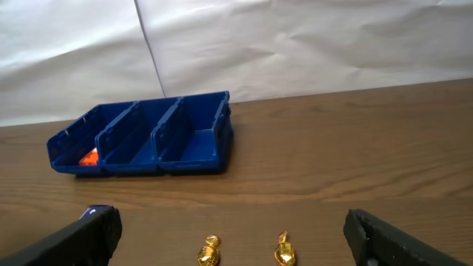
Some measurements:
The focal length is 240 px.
1. how far away is the blue three-compartment tray at 160,135 from the camera in this shot
(in cm) Round it.
The depth is 38 cm.
2. Check whether the gold-wrapped candy at 284,254 sits less than 30 cm away from the jaw tips. (yes/no)
yes
3. Relative to the gripper, how far over to the left or right is the blue three-compartment tray at 160,135? (in cm) Round it.
12 cm to the left, more or less.
